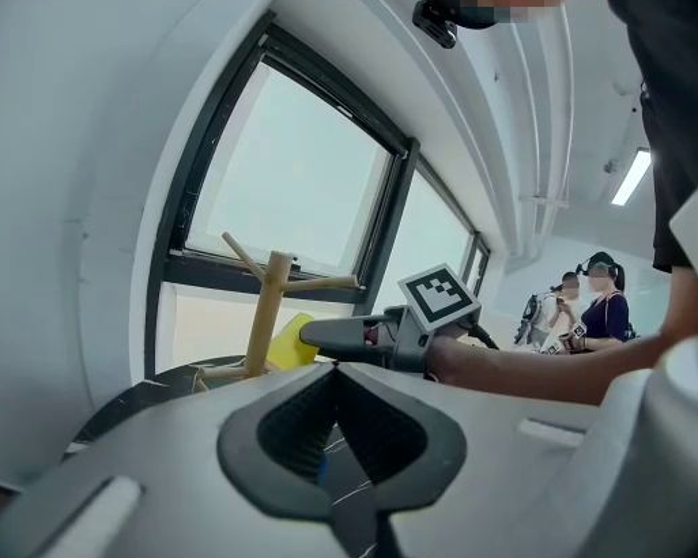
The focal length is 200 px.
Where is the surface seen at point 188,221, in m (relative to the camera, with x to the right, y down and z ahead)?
(-0.446, -0.155, 0.464)

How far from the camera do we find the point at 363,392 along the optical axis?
0.278ft

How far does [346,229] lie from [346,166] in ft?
0.970

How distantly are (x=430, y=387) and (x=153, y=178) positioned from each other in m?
0.400

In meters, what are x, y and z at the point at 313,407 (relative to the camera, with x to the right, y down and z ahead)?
(-0.016, 0.060, 0.087)

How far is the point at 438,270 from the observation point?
0.221 m

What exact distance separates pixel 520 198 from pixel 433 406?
2.204 m

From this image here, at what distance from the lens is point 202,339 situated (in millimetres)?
648

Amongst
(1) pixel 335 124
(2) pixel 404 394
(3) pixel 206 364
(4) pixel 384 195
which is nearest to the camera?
(2) pixel 404 394

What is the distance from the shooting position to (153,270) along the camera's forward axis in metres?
0.412

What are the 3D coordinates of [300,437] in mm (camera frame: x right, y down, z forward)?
(-20, 70, 78)

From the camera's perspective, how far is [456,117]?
0.748 m

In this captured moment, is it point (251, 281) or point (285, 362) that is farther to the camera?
point (251, 281)

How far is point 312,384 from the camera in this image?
0.088 m

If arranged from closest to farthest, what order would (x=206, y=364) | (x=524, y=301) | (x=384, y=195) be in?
(x=206, y=364) < (x=384, y=195) < (x=524, y=301)

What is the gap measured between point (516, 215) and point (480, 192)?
3.396 ft

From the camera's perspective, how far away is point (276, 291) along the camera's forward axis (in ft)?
0.587

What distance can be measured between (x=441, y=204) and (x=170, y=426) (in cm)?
182.9

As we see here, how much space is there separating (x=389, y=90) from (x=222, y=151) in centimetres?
72.1

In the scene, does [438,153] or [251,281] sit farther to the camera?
[438,153]

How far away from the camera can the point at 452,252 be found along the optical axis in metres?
1.981

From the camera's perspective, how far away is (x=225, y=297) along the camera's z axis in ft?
2.178

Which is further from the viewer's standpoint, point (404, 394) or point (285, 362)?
point (285, 362)
